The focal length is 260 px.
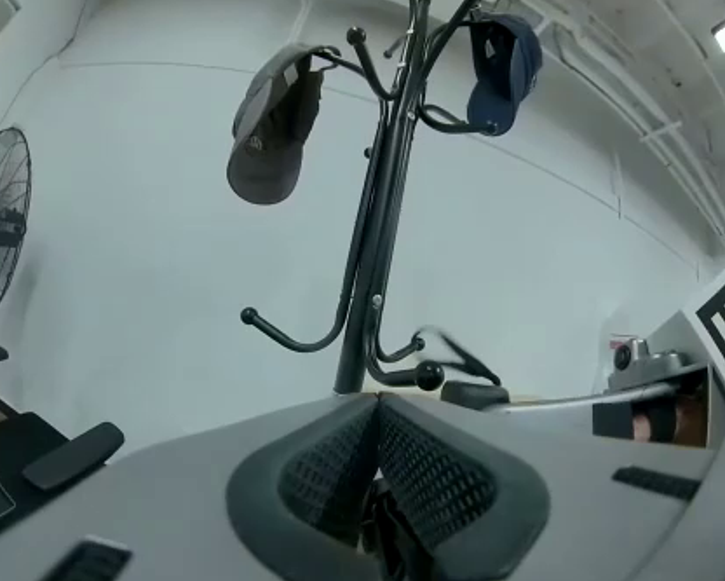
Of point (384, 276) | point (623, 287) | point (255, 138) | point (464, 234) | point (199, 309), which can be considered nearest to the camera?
point (384, 276)

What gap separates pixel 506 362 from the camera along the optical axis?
1.331 metres

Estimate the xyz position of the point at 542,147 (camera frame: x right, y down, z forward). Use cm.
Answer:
(128.3, -100.5, 148.1)

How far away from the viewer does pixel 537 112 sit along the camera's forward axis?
149.4 cm

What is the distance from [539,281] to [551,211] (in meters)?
0.505

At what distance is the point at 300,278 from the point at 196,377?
628 mm

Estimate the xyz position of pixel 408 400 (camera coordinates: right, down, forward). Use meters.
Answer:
(0.019, 0.046, 0.106)

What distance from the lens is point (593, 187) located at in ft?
5.208

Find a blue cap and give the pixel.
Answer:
(504, 68)

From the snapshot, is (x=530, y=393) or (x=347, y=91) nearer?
(x=347, y=91)

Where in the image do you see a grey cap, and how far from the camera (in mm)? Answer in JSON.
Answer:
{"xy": [271, 136], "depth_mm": 389}

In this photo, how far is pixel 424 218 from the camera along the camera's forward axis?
1258 mm

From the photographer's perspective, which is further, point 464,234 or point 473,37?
point 464,234

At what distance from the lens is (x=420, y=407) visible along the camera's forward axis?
100 mm

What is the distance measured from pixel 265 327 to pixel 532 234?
1.637 m

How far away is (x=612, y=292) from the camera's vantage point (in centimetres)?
157.3

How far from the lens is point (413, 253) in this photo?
1238 mm

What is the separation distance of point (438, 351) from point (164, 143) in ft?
5.500

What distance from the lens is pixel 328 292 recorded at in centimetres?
114.3
